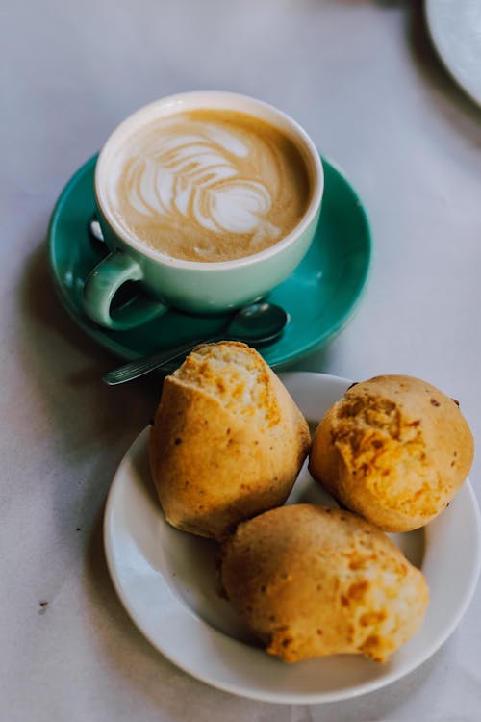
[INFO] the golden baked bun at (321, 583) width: 76 millimeters
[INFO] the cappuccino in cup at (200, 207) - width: 102 millimeters
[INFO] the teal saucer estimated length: 149 millimeters
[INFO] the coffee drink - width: 92 millimeters
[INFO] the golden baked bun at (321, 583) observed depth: 410 millimeters
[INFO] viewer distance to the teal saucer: 541 millimeters
